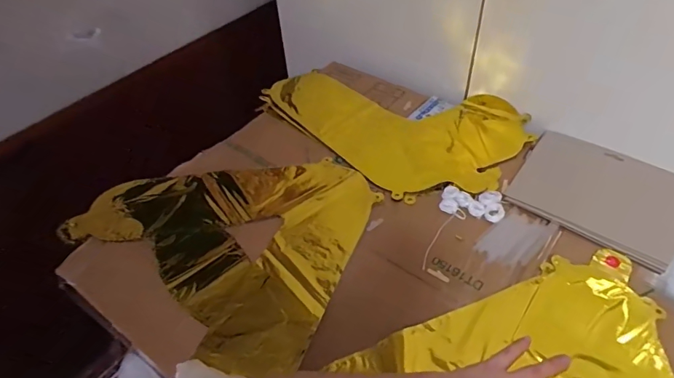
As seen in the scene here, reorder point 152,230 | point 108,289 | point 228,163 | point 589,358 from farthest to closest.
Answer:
point 228,163
point 152,230
point 108,289
point 589,358

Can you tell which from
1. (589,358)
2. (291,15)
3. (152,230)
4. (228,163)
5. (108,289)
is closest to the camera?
(589,358)

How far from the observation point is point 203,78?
102.8 cm

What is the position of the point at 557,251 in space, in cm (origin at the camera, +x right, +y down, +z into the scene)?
(26.4, 7.5, 54.8)

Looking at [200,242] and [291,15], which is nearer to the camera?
[200,242]

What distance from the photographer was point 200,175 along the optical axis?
0.69 m

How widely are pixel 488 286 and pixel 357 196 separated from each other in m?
0.20

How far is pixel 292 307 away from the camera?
0.52 meters

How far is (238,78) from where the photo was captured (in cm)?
107.9

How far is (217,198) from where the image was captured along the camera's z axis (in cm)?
63.7

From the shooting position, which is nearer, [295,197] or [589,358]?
[589,358]

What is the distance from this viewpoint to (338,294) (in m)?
0.52

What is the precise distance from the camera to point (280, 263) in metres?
0.56

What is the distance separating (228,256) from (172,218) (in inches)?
4.47

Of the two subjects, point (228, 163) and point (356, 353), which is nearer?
point (356, 353)

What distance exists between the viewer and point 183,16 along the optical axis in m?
1.24

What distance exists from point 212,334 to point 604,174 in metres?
0.55

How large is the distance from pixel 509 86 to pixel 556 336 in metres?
0.38

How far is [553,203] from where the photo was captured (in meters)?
0.60

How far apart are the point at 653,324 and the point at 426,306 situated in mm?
237

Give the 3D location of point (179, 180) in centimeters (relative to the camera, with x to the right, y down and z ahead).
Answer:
(-23.0, -1.2, 66.6)

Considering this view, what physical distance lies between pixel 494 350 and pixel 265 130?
1.579 ft

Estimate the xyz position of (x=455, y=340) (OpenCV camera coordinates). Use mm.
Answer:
(125, 161, 484)
